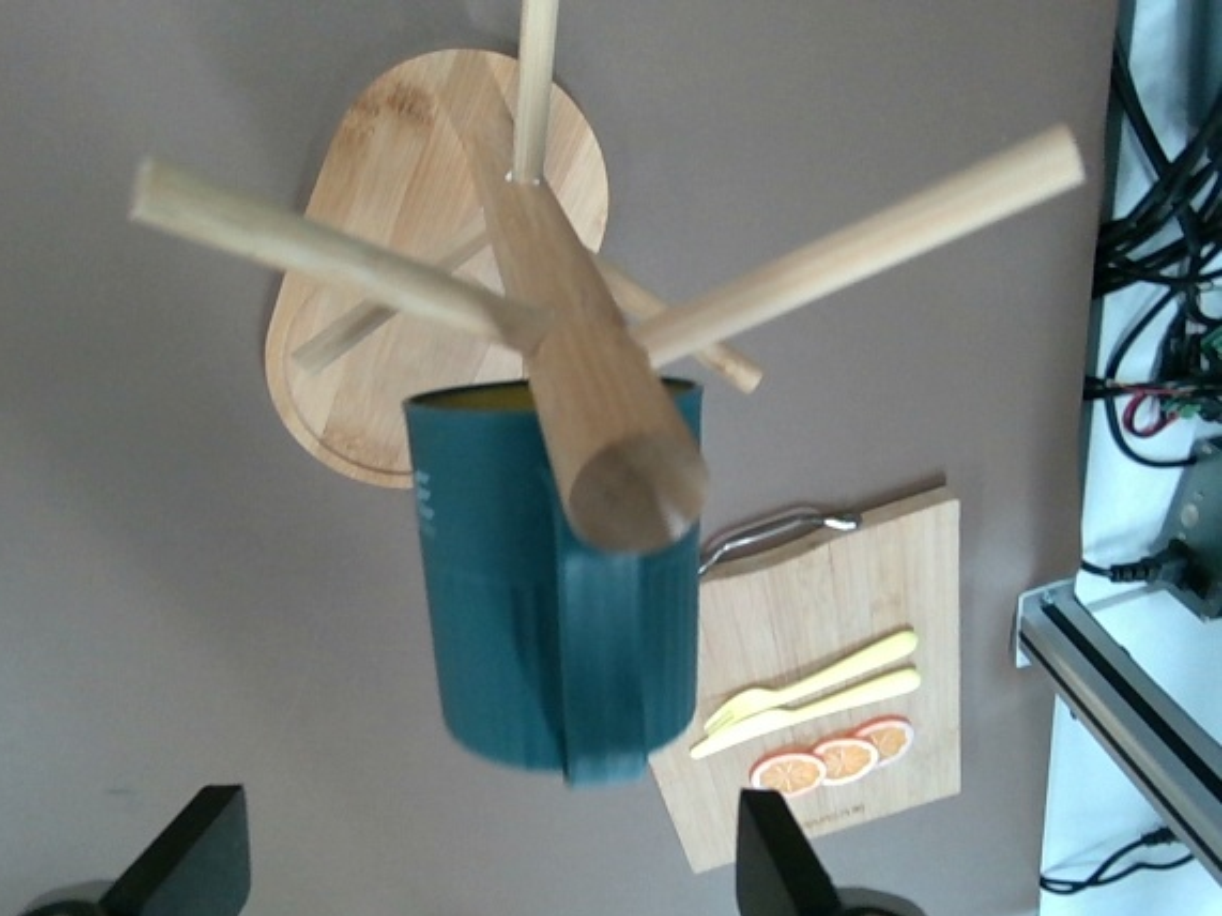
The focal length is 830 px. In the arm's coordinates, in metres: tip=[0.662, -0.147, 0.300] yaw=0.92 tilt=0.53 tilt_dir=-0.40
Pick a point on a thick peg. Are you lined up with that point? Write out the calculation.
Thick peg: at (608, 418)
Where the gripper would land: (468, 645)
Gap right in the image ≈ 0.025 m
Gap up in the image ≈ 0.082 m
Image right, in the arm's axes = (cos(yaw), sin(yaw)) = (cos(0.92), sin(0.92)) = (0.606, 0.796)
Image up, in the arm's axes = (-sin(yaw), cos(yaw)) = (-0.796, 0.606)
Move = gap right × image right + gap up × image up = 0.025 × (0.606, 0.796) + 0.082 × (-0.796, 0.606) = (-0.050, 0.070) m
Goal = tip + move = (0.662, -0.147) + (-0.050, 0.070) = (0.612, -0.077) m
Length of the move = √((-0.050)² + 0.070²) = 0.086 m
Lined up (within 0.02 m)? 0.086 ≥ 0.02, so no
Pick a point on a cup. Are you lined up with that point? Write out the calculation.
Cup: at (538, 578)
Where the gripper would land: (468, 645)
Gap right in the image ≈ 0.017 m
Gap up in the image ≈ 0.023 m
Image right, in the arm's axes = (cos(yaw), sin(yaw)) = (cos(0.92), sin(0.92)) = (0.606, 0.796)
Image up, in the arm's axes = (-sin(yaw), cos(yaw)) = (-0.796, 0.606)
Move = gap right × image right + gap up × image up = 0.017 × (0.606, 0.796) + 0.023 × (-0.796, 0.606) = (-0.008, 0.027) m
Goal = tip + move = (0.662, -0.147) + (-0.008, 0.027) = (0.654, -0.120) m
Length of the move = √((-0.008)² + 0.027²) = 0.028 m
Lined up (within 0.02 m)? 0.028 ≥ 0.02, so no
